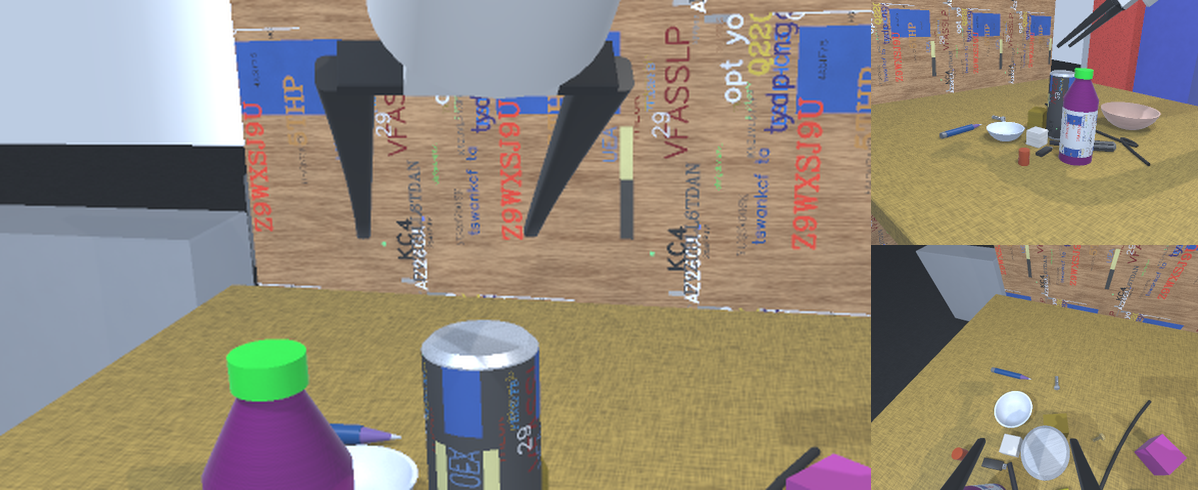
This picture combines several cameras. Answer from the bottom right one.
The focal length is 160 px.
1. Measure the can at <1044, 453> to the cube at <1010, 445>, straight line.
0.123 metres
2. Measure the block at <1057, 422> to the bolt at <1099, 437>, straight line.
0.088 metres
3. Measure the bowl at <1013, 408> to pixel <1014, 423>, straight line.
0.032 metres
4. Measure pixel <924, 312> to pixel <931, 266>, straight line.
0.644 metres
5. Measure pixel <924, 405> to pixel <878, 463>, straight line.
0.117 metres
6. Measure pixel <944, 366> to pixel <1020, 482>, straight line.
0.325 metres
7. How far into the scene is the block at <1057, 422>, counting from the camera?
0.267 metres
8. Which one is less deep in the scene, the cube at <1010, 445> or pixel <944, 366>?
the cube at <1010, 445>
